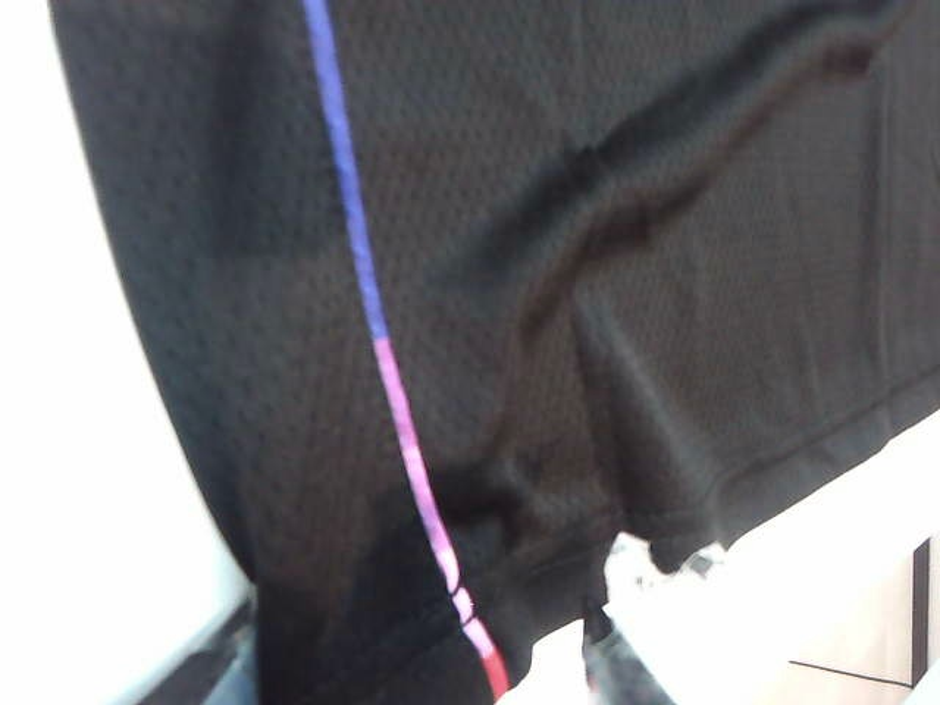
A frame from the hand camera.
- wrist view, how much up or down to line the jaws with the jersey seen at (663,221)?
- 3.1 centimetres up
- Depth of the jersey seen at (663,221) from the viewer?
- 15.7 centimetres
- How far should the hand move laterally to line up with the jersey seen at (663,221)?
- 5.1 centimetres right
